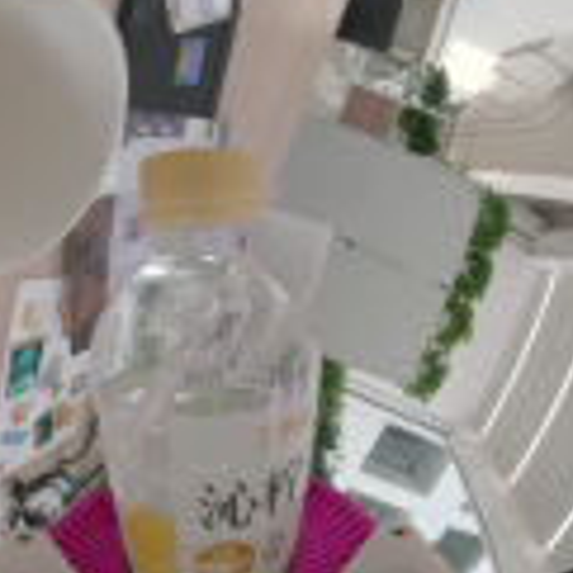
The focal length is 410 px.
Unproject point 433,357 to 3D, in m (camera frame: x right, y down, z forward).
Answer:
(1.164, 0.529, 3.069)

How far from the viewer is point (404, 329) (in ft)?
9.448

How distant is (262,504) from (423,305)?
2947mm

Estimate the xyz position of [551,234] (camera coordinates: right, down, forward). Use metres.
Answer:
(4.974, -1.013, 6.403)

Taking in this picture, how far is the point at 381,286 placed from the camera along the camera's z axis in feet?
9.427

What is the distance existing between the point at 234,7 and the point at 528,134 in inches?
256.85

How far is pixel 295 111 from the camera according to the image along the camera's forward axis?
0.816 m

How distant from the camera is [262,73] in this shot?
54.2cm

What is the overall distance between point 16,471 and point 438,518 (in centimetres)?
749.9

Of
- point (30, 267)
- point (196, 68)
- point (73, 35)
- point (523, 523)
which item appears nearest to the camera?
point (73, 35)

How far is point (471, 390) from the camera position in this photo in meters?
7.172

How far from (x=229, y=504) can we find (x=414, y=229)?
9.624 ft

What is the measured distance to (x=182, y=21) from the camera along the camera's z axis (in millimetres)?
267

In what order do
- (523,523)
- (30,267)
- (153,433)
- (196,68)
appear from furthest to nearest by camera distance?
(523,523) > (196,68) > (30,267) > (153,433)

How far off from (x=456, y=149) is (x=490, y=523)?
5.835m

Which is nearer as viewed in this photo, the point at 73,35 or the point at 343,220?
the point at 73,35

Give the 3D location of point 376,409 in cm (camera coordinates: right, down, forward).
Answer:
(166.1, 214.3, 706.2)

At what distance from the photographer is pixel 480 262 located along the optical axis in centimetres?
293.1

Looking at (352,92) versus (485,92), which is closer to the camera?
(352,92)

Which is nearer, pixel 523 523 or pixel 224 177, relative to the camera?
pixel 224 177

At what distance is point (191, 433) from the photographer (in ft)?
0.247

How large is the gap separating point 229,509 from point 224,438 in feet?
0.064

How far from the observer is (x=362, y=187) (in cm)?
283.1
